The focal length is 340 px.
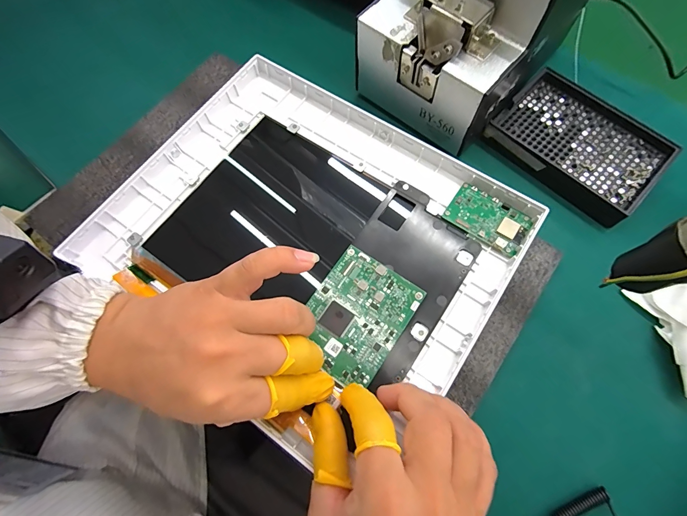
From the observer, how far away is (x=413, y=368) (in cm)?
24.2

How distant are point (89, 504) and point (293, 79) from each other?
0.400 meters

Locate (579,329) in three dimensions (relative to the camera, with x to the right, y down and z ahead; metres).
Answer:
(0.185, 0.056, 0.264)

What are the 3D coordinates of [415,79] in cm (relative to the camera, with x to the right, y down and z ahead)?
(5.9, -14.6, 27.6)

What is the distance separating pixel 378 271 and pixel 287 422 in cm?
12.4

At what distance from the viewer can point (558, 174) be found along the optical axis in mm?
296

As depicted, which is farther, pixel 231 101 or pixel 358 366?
pixel 231 101

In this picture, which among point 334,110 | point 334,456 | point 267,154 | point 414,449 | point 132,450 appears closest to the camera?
point 414,449

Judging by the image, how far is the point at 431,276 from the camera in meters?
0.263

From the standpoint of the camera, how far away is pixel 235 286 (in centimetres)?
18.7

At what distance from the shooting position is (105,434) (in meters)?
0.399

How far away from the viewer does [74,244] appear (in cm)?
28.1

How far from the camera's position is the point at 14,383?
178 mm

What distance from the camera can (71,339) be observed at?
0.603 feet

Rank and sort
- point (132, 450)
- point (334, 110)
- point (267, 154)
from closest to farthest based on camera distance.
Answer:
point (334, 110), point (132, 450), point (267, 154)

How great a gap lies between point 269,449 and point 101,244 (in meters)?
0.357

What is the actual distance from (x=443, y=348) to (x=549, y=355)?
87 millimetres

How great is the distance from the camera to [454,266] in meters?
0.265

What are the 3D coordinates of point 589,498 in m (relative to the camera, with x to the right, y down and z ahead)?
(0.164, 0.160, 0.225)

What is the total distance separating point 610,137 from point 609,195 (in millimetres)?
62

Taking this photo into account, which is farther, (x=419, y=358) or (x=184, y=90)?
(x=184, y=90)

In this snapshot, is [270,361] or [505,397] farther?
[505,397]

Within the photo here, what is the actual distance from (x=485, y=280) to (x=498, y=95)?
153 mm
